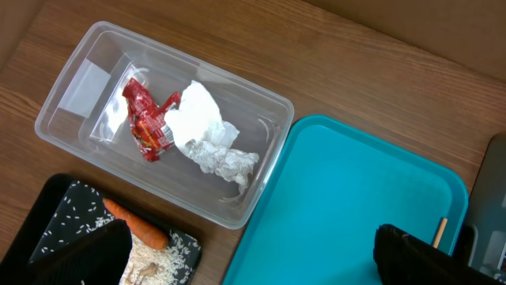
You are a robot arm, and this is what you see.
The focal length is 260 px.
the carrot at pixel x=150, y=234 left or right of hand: left
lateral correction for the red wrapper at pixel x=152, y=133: left
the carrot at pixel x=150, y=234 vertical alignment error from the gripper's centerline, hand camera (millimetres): down: 230
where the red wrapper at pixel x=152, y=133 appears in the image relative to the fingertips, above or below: above
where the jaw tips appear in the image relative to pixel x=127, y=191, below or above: below
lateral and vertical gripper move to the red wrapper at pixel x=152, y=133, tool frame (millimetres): left: 163, down: 93
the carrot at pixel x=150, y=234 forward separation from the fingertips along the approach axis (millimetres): 224
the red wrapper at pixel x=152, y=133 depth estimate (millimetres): 409
